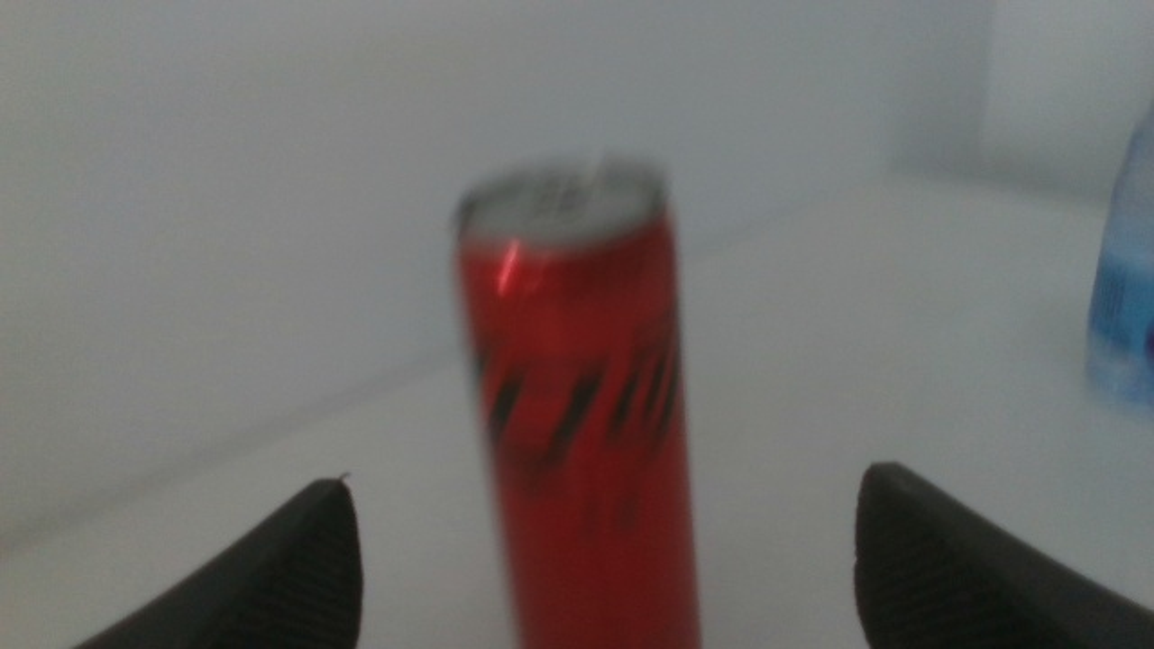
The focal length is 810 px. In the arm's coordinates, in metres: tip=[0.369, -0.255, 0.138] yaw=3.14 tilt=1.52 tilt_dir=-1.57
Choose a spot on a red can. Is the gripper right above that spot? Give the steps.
Red can: at (586, 370)
Where the gripper would land: below the picture
Error right in the picture ~ -0.003 m
Error up in the picture ~ 0.079 m
Picture right, in the arm's axes = (cos(yaw), sin(yaw)) = (cos(3.14), sin(3.14)) = (-1.000, 0.002)
Picture up, in the arm's axes = (-sin(yaw), cos(yaw)) = (-0.002, -1.000)
Move = error right * picture right + error up * picture up = -0.003 * (-1.000, 0.002) + 0.079 * (-0.002, -1.000) = (0.003, -0.079) m
Goal = tip + move = (0.369, -0.255) + (0.003, -0.079) = (0.372, -0.334) m
Length of the move = sqrt(0.003**2 + (-0.079)**2) = 0.079 m
Lined up (within 0.02 m)? 0.079 >= 0.02, so no
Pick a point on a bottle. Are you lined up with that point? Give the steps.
Bottle: at (1120, 348)
Where the gripper would land: below the picture
Error right in the picture ~ 0.224 m
Error up in the picture ~ 0.215 m
Picture right, in the arm's axes = (cos(yaw), sin(yaw)) = (cos(3.14), sin(3.14)) = (-1.000, 0.002)
Picture up, in the arm's axes = (-sin(yaw), cos(yaw)) = (-0.002, -1.000)
Move = error right * picture right + error up * picture up = 0.224 * (-1.000, 0.002) + 0.215 * (-0.002, -1.000) = (-0.224, -0.215) m
Goal = tip + move = (0.369, -0.255) + (-0.224, -0.215) = (0.145, -0.470) m
Length of the move = sqrt((-0.224)**2 + (-0.215)**2) = 0.310 m
Lined up (within 0.02 m)? 0.310 >= 0.02, so no
